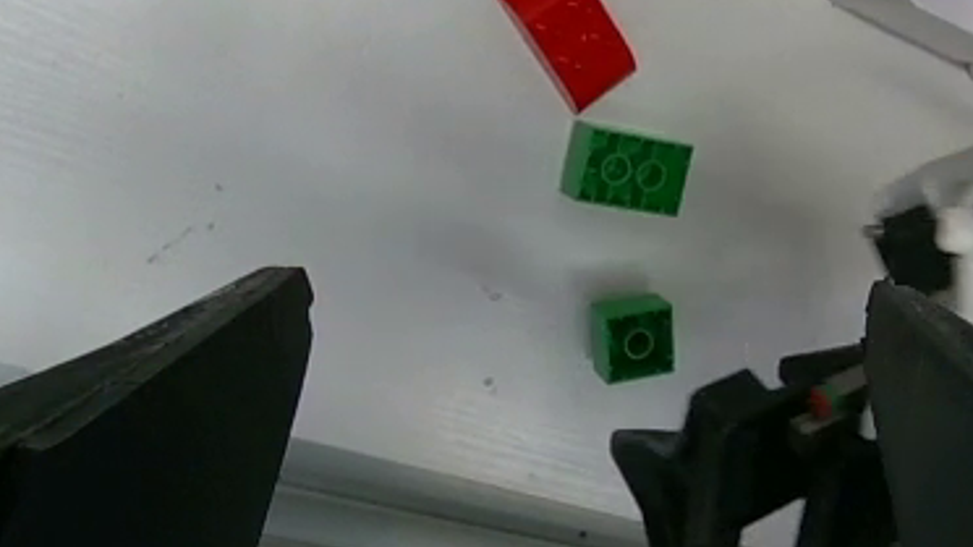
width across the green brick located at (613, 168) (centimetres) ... 3.2
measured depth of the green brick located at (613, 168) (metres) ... 0.425
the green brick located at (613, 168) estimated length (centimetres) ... 5.1
